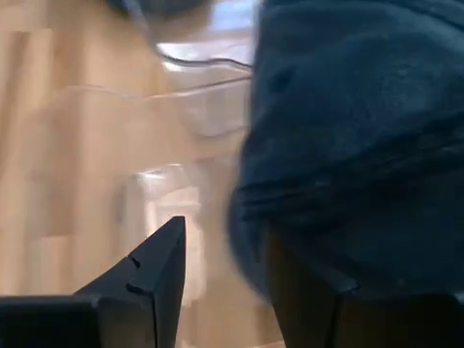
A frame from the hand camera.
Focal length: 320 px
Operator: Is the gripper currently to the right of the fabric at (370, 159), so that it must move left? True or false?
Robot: false
